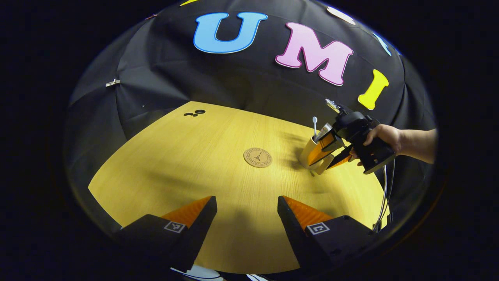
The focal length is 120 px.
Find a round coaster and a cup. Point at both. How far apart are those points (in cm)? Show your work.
Round coaster: pixel (257, 156), depth ≈ 37.7 cm
Cup: pixel (310, 144), depth ≈ 35.8 cm
Gap in the image plane ≈ 17.3 cm
Depth gap = 37.7 - 35.8 = 1.9 cm
Total distance = sqrt(gap in the image plane^2 + depth gap^2) = sqrt(17.3^2 + 1.9^2) = 17.4 cm
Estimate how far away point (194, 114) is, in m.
0.537
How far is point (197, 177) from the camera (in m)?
0.269
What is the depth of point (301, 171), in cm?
35.6
